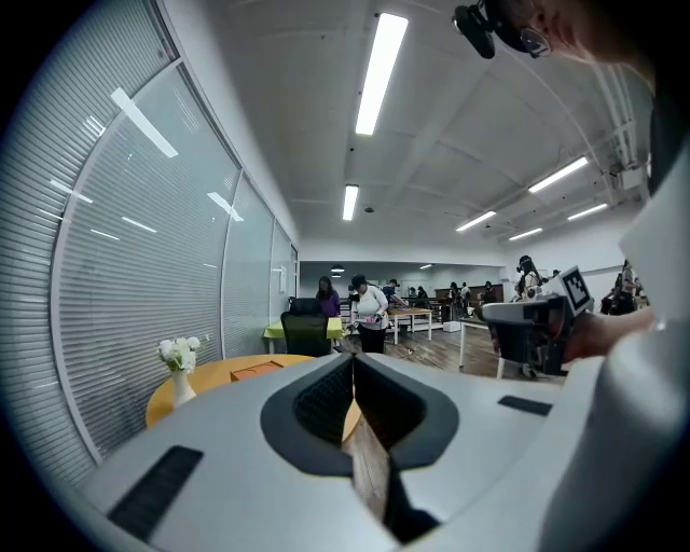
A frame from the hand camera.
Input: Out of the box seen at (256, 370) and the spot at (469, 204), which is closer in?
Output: The nearer one is the box seen at (256, 370).
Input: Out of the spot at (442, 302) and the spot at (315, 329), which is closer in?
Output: The nearer one is the spot at (315, 329).
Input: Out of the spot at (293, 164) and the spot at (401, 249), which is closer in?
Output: The nearer one is the spot at (293, 164).
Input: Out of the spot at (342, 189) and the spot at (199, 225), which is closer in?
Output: The nearer one is the spot at (199, 225).
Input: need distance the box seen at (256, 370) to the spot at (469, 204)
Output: Around 19.3 feet.
